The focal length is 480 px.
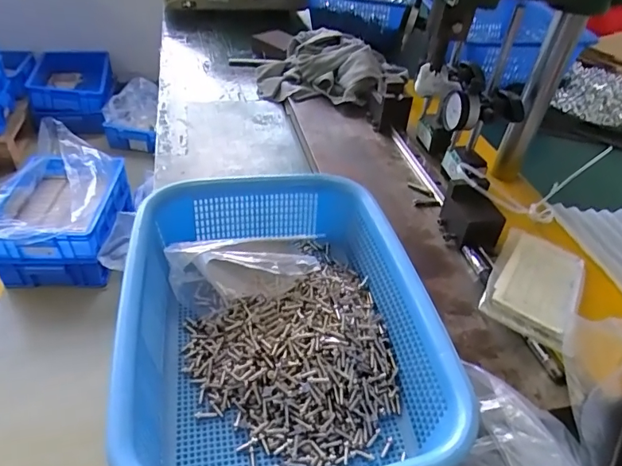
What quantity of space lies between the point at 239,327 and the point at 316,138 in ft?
1.09

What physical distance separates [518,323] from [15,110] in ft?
7.85

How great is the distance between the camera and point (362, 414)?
0.33 metres

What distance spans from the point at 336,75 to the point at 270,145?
156mm

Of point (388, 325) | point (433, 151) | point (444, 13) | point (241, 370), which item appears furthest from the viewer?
point (433, 151)

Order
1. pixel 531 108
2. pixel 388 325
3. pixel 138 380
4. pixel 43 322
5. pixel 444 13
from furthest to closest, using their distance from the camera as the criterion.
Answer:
pixel 43 322 → pixel 531 108 → pixel 444 13 → pixel 388 325 → pixel 138 380

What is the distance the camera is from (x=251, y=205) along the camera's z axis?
0.47m

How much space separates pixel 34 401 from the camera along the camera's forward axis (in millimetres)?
1207

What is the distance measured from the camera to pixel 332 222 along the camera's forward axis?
471 mm

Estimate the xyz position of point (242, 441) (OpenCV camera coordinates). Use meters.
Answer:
(-0.047, 0.142, 0.324)

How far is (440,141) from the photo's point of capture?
586mm

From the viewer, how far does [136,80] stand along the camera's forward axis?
212.9 cm

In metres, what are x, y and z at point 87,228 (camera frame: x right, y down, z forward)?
(-0.663, -0.013, 1.410)

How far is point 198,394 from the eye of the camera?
0.35 metres

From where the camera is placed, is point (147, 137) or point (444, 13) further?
point (147, 137)

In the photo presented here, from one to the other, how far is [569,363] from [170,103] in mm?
654

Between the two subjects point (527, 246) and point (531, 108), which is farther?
point (531, 108)

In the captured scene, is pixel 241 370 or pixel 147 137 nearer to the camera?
pixel 241 370

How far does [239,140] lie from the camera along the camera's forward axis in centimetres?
66.2

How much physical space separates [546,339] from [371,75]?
17.91 inches

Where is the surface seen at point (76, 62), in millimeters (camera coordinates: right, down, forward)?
(-1194, -870, 2427)

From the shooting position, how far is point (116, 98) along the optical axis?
216.5cm

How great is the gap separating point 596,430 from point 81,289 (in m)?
1.46
